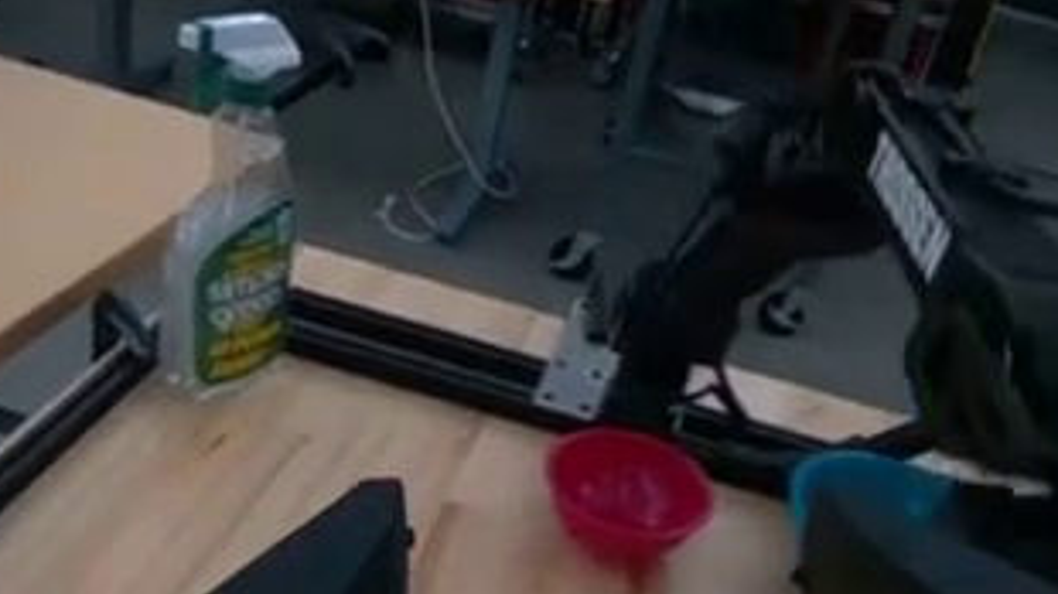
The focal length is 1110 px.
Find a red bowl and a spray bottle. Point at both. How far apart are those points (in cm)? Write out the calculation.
Red bowl: pixel (633, 489), depth ~ 78.2 cm
Spray bottle: pixel (230, 254), depth ~ 77.7 cm
Difference in the image plane ~ 32.8 cm
Depth difference = 78.2 - 77.7 = 0.5 cm
Distance = sqrt(difference in the image plane**2 + depth difference**2) = sqrt(32.8**2 + 0.5**2) = 32.8 cm
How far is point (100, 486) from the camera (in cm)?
71.7
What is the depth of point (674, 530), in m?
0.731
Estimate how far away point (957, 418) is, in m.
0.317
